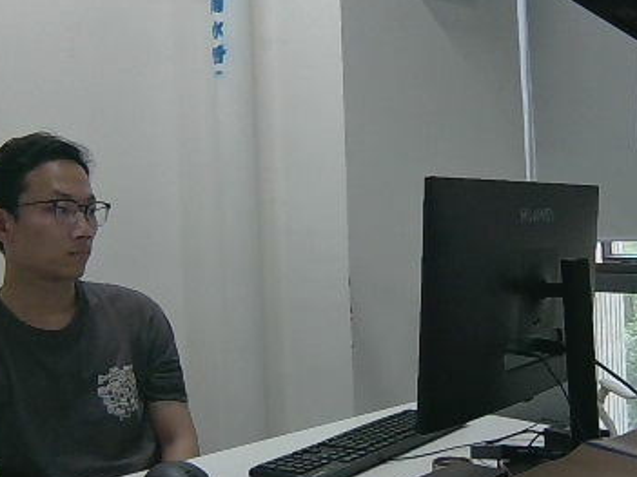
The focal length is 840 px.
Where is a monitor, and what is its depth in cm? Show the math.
Position in the image: (507, 256)
Edges: (508, 405), (515, 182)
Size in pixels = √((515 - 508)² + (405 - 182)²) = 223 px
Actual size ≈ 31.5 cm
Distance = focal length · actual size / size in pixels = 840 · 31.5 / 223 = 118.7 cm
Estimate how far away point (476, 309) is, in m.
1.101
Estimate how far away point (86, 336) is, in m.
1.545
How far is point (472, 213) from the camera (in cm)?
108.5
